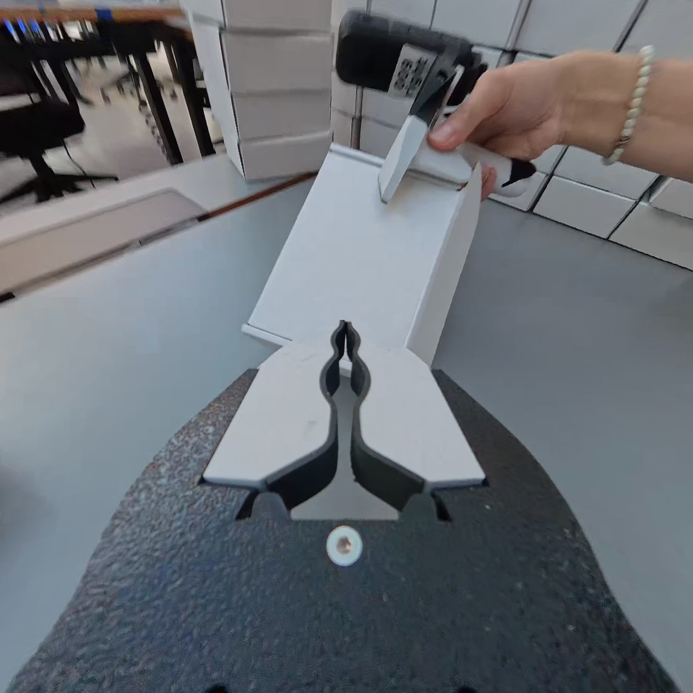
the spot at pixel (410, 122) camera range: 0.193 m
measured distance the spot at pixel (78, 178) to the spot at pixel (408, 242): 2.156 m
the spot at pixel (81, 174)/the spot at pixel (287, 209) closer to camera: The spot at pixel (287, 209)
the spot at pixel (81, 174) distance from the spot at pixel (287, 209): 1.906 m
line length the spot at pixel (293, 496) to the spot at pixel (615, 345): 0.358 m
camera-to-spot at pixel (615, 345) distance: 0.289 m
estimated depth of the spot at pixel (408, 242): 0.199 m
